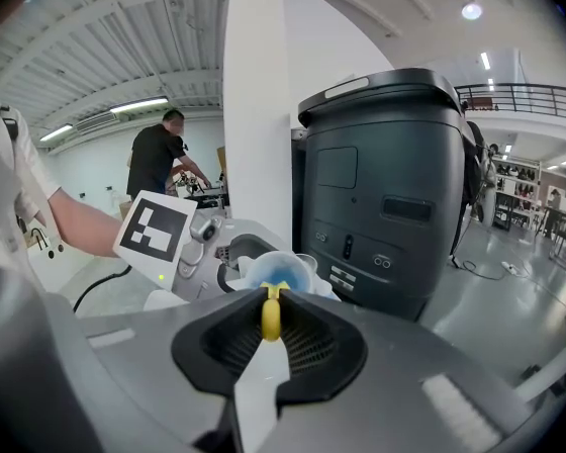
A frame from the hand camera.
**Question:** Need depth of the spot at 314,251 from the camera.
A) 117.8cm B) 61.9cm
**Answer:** B

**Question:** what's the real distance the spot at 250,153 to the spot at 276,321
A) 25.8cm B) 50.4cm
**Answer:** B

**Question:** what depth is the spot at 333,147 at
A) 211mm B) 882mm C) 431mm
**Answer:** C

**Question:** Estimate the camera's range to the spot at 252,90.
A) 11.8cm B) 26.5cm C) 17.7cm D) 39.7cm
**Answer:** D

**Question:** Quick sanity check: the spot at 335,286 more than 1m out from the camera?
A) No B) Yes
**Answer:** A

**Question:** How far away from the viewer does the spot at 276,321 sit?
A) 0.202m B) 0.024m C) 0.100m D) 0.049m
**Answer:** C

